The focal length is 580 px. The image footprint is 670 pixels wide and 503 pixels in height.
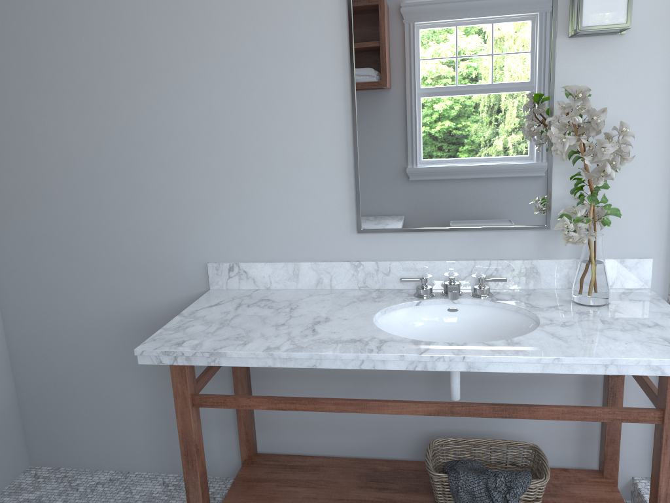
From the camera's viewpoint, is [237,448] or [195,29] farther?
[237,448]

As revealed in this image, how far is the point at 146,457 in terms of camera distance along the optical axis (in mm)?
2620

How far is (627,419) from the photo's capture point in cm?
160

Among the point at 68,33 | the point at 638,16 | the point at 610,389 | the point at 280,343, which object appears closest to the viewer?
the point at 280,343

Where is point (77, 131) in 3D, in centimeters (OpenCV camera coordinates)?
(-103, -48, 231)

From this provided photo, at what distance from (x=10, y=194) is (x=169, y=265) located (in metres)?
0.74

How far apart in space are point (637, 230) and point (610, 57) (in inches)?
23.6

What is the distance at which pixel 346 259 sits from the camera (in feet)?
7.37

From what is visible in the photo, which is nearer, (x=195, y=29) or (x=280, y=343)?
(x=280, y=343)

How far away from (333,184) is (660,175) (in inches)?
44.9

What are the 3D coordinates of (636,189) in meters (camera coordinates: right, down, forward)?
(1.05, -0.21, 2.01)

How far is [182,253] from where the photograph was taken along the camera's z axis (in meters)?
2.36

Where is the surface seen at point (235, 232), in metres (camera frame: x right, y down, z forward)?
(-0.40, -0.07, 2.30)

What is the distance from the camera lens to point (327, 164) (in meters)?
2.17

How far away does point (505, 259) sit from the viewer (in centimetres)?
215

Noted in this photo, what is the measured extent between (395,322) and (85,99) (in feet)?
4.85

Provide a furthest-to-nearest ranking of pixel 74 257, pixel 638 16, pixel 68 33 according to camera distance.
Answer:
pixel 74 257, pixel 68 33, pixel 638 16

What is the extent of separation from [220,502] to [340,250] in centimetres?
117

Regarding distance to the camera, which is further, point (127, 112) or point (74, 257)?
point (74, 257)

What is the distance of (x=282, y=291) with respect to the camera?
228 cm

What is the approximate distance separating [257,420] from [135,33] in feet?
5.32

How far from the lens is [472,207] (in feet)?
6.88

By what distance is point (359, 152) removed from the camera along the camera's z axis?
2117 millimetres
